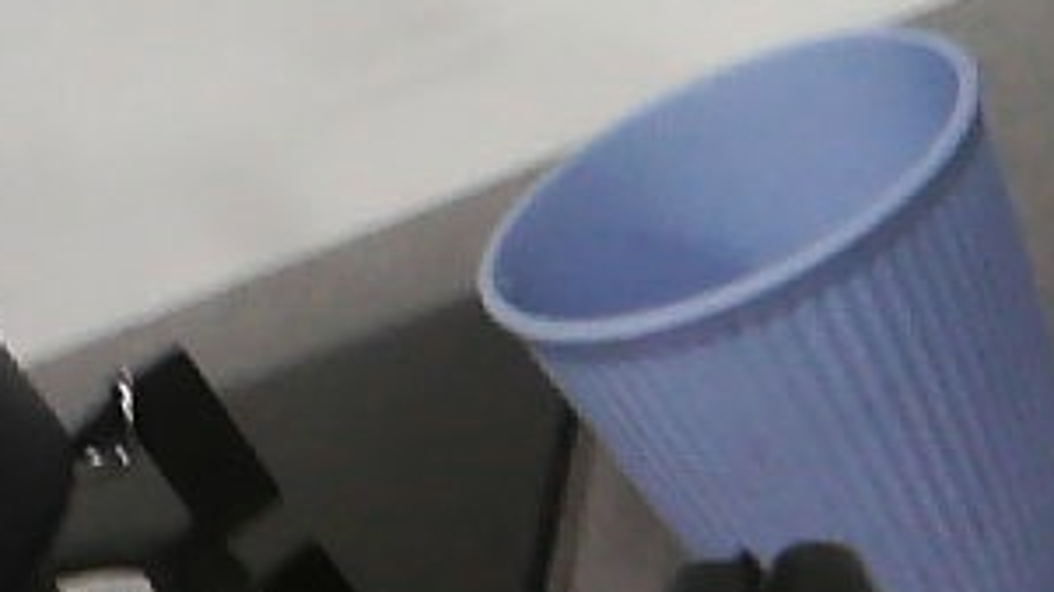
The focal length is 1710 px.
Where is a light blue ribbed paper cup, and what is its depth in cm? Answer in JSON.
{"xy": [772, 285], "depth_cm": 22.7}
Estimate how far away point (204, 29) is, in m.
0.592
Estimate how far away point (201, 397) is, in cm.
41.2
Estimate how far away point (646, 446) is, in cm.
25.0
